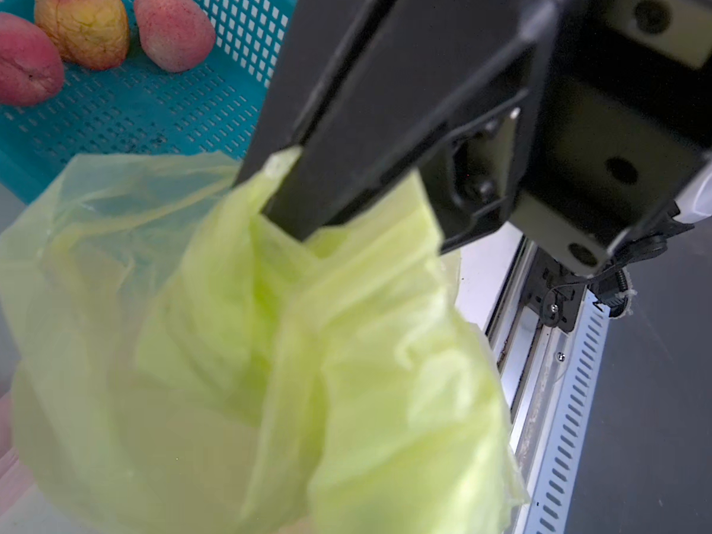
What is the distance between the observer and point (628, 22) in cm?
5.9

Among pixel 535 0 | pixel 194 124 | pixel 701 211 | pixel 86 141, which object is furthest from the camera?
pixel 194 124

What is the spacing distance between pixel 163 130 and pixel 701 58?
41.6 centimetres

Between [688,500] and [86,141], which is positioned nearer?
[86,141]

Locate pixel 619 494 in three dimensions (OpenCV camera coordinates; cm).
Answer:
(27.4, 22.0, 40.2)

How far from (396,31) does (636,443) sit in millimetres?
522

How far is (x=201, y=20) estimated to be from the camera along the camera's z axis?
0.382 m

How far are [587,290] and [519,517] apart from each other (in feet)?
0.835

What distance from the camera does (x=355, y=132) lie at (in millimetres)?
65

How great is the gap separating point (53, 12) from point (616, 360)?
0.644m

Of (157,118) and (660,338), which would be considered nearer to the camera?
(157,118)

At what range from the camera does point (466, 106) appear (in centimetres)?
6.2

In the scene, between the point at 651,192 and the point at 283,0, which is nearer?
the point at 651,192

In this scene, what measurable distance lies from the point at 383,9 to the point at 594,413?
479 millimetres

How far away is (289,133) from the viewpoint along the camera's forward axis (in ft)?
0.230

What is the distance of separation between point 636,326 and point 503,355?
20.5 centimetres

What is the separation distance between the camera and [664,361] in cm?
47.6

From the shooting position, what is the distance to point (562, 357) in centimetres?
43.5

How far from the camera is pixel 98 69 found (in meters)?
0.381

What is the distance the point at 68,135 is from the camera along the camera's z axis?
363 mm

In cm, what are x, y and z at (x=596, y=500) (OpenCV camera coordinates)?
(24.3, 21.9, 39.3)

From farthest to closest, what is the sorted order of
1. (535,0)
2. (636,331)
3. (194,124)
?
(636,331)
(194,124)
(535,0)

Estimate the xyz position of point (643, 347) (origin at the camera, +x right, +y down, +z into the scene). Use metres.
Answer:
(0.359, 0.093, 0.474)
